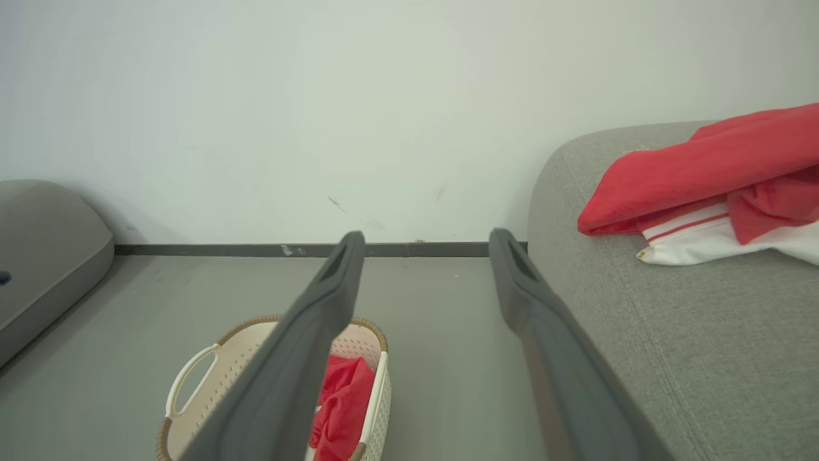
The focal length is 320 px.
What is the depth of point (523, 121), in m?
0.559
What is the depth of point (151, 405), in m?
0.594
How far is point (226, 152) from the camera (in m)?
0.726
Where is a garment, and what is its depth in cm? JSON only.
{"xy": [734, 177], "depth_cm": 19.8}
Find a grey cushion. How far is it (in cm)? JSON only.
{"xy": [704, 330], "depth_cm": 20.4}
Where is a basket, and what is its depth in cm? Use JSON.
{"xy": [359, 341], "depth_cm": 50.8}
